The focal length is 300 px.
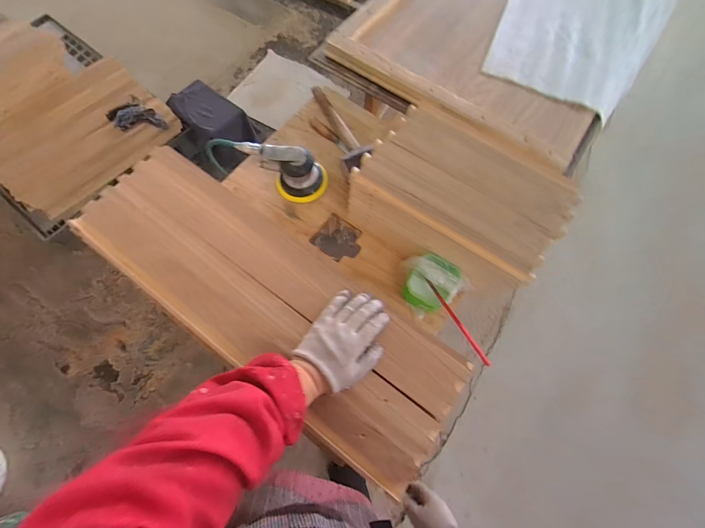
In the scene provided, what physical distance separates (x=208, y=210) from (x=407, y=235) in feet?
1.22

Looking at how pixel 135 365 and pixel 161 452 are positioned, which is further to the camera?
pixel 135 365

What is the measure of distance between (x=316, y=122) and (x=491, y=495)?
1.49m

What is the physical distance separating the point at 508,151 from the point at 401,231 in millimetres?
255

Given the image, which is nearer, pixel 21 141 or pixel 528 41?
pixel 528 41

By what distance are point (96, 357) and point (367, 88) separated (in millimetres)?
1611

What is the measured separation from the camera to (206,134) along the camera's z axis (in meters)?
1.52

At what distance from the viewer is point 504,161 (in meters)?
0.57

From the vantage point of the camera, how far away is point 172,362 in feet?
4.42

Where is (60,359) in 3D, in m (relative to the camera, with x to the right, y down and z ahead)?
(-1.333, 0.438, 1.375)

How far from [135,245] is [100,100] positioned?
147.2 centimetres

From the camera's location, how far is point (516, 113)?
0.79 meters

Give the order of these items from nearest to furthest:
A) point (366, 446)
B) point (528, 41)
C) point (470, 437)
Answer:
point (366, 446) → point (528, 41) → point (470, 437)

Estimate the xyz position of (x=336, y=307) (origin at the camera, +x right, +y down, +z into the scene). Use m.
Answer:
(-0.024, 0.066, 0.452)

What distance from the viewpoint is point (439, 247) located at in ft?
1.83

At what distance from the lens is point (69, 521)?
0.18m

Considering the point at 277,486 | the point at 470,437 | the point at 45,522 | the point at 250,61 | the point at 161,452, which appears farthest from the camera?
the point at 250,61

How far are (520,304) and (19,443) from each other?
2.25 m

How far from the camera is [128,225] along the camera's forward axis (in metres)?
0.51

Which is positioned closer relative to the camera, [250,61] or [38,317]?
[38,317]

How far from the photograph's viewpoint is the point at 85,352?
1.39 meters

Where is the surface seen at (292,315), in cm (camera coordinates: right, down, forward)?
(-9.4, 8.1, 47.1)

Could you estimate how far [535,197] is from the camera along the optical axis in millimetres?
555
